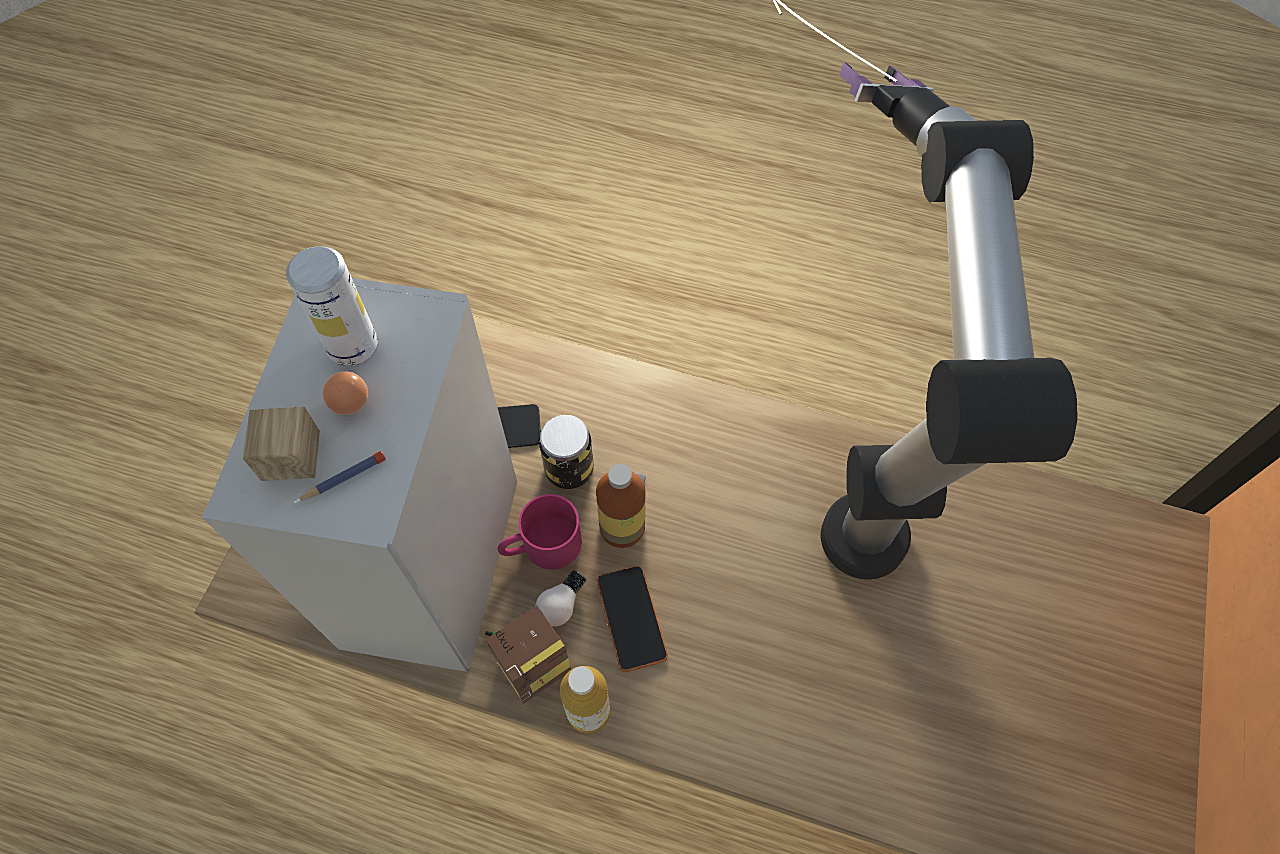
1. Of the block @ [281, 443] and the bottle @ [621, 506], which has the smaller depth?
From the camera's viewpoint, the closer of the block @ [281, 443] and the bottle @ [621, 506] is the block.
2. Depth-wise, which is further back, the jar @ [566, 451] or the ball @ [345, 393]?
Of the jar @ [566, 451] and the ball @ [345, 393], the camera is farther from the jar.
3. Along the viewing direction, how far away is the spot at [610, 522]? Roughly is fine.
The estimated depth of the spot at [610, 522] from the camera is 1.3 metres.
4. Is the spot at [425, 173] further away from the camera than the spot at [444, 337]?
yes
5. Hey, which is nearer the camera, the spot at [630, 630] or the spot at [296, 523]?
Measured from the camera, the closer of the spot at [630, 630] and the spot at [296, 523] is the spot at [296, 523].
